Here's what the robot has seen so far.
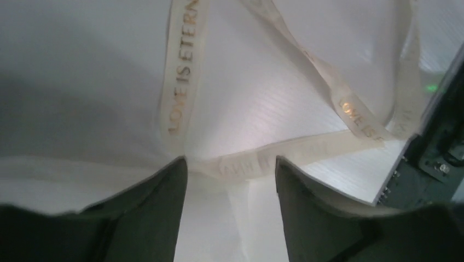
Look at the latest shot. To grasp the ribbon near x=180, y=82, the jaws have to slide left.
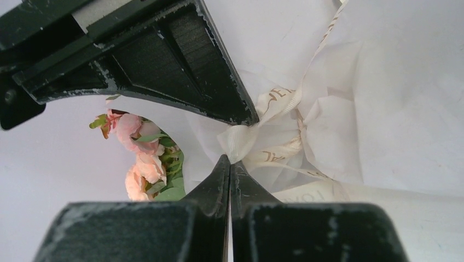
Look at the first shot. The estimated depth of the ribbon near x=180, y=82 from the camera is 17.3 cm.
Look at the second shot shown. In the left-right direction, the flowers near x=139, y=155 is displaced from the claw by 12.9 cm left.
